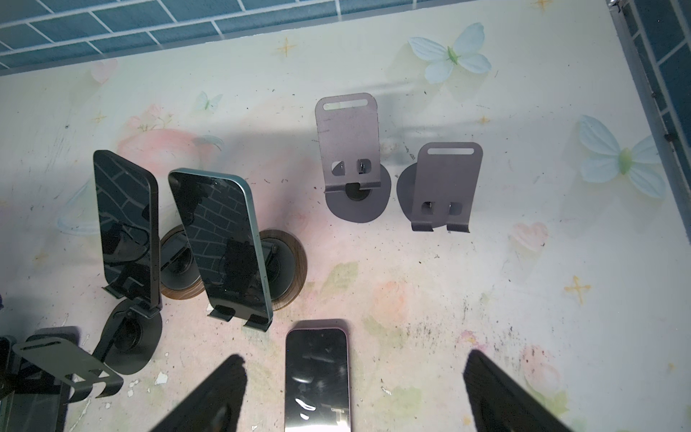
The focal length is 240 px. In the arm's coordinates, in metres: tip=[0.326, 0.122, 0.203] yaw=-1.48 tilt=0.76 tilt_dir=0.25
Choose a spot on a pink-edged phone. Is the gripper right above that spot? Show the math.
Pink-edged phone: at (317, 377)
Going straight down, the gripper lands at: (375, 322)
Offset right in the image: about -0.064 m
Offset up in the image: about -0.051 m
Image right, in the arm's axes = (cos(yaw), sin(yaw)) = (cos(-1.48), sin(-1.48)) = (0.091, -0.996)
Image up, in the arm's axes = (-sin(yaw), cos(yaw)) = (0.996, 0.091)
Move = offset right * image right + offset up * image up = -0.064 * (0.091, -0.996) + (-0.051) * (0.996, 0.091) = (-0.057, 0.059) m
Goal = tip + move = (0.326, 0.122) + (-0.057, 0.059) = (0.269, 0.181) m
Distance to move = sqrt((-0.057)^2 + 0.059^2) = 0.082 m
Lined up (within 0.02 m)? 0.082 >= 0.02, so no
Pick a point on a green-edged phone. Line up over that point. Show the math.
Green-edged phone: at (220, 243)
Going straight down, the gripper lands at: (375, 322)
Offset right in the image: about -0.127 m
Offset up in the image: about 0.069 m
Image right, in the arm's axes = (cos(yaw), sin(yaw)) = (cos(-1.48), sin(-1.48)) = (0.091, -0.996)
Image up, in the arm's axes = (-sin(yaw), cos(yaw)) = (0.996, 0.091)
Move = offset right * image right + offset up * image up = -0.127 * (0.091, -0.996) + 0.069 * (0.996, 0.091) = (0.057, 0.133) m
Goal = tip + move = (0.326, 0.122) + (0.057, 0.133) = (0.383, 0.255) m
Distance to move = sqrt(0.057^2 + 0.133^2) = 0.145 m
Lined up already (within 0.02 m)? 0.145 >= 0.02, so no
